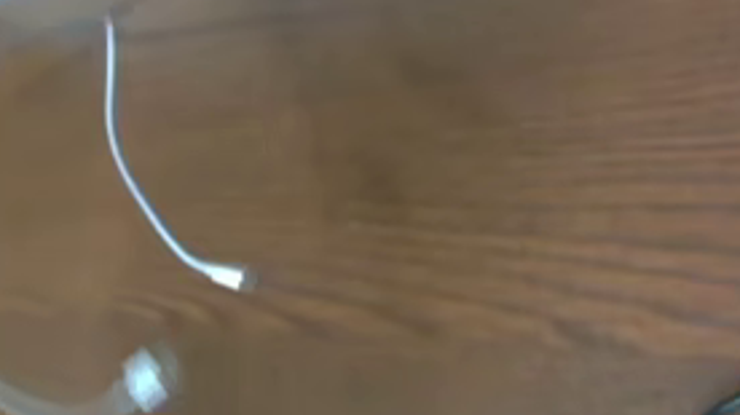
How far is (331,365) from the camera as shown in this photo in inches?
19.83

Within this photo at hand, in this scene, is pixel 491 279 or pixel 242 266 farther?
pixel 242 266

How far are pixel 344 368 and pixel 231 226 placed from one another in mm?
139

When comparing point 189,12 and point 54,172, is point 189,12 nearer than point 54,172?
Yes

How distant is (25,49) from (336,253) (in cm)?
50.3

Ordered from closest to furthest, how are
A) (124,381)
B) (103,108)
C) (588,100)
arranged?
(588,100), (124,381), (103,108)

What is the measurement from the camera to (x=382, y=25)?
20.71 inches

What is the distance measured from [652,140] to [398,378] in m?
0.170

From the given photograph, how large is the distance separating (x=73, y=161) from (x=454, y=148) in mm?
400

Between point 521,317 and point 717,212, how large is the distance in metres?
0.095

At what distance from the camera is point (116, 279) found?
66.3 centimetres

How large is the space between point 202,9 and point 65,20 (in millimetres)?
221

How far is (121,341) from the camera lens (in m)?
0.647

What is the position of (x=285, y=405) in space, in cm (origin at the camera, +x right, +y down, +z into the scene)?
(-5.1, 11.9, 52.2)

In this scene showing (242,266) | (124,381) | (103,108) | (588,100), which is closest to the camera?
(588,100)

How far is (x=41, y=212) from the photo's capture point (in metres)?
0.763

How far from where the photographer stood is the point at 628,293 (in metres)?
0.404

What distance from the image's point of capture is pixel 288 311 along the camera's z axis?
0.534 metres

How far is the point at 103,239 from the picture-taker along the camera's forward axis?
68.9 centimetres

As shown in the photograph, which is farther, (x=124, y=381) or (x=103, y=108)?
(x=103, y=108)

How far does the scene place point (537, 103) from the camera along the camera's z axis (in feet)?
1.479

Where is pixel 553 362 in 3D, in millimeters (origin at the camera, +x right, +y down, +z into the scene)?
(80, 71, 419)

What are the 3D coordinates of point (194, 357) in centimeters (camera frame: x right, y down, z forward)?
(-12.0, 10.3, 58.4)
